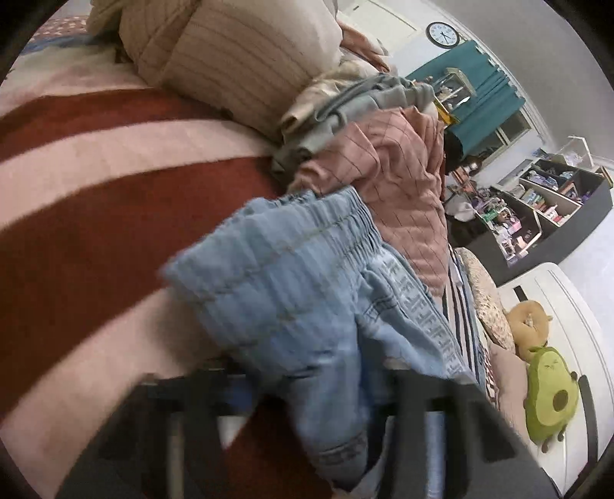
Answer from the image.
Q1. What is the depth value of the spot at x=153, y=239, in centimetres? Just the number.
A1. 10.6

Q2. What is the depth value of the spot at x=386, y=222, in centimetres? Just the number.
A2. 25.0

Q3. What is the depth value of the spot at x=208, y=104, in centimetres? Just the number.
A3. 20.4

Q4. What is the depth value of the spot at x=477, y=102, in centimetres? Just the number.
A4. 170.8

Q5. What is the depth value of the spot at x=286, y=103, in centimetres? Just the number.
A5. 20.7

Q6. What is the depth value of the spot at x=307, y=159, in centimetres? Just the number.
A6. 19.5

